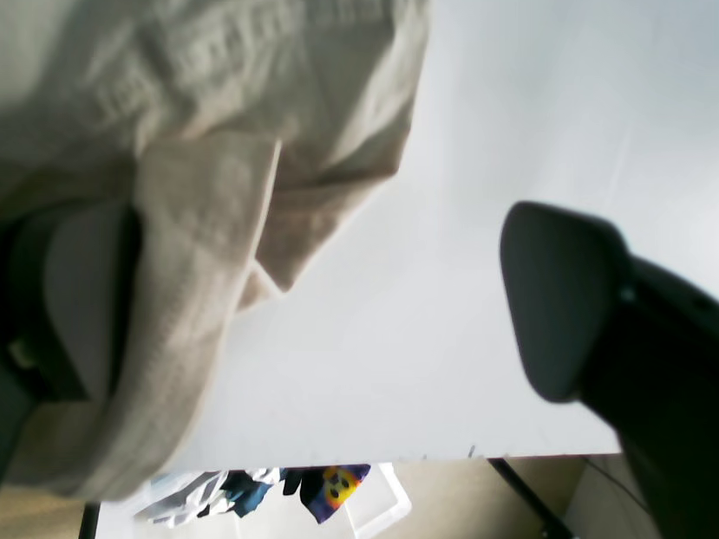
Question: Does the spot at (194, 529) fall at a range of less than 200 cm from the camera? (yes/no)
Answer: Yes

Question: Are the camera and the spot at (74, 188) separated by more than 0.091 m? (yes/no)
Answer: Yes

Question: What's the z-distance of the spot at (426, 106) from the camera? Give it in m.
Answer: 0.166 m

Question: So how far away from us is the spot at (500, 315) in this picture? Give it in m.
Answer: 0.215 m

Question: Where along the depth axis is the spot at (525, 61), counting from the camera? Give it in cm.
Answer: 17.3 cm

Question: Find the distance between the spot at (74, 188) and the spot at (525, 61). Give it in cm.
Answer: 15.5 cm

